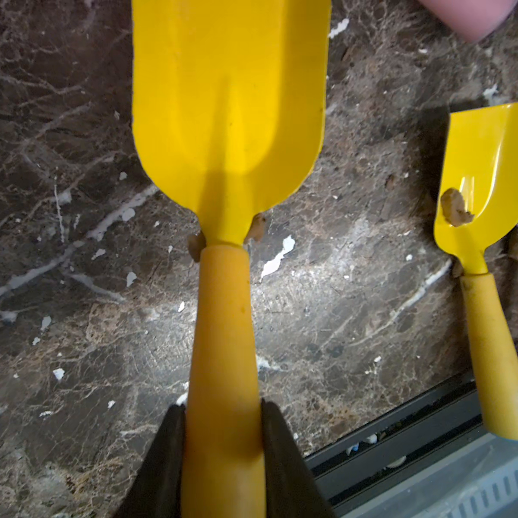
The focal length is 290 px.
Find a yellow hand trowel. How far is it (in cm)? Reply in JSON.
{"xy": [492, 148], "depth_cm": 19.0}
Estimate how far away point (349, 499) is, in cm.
22.2
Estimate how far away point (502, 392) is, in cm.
19.0
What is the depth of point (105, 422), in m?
0.185
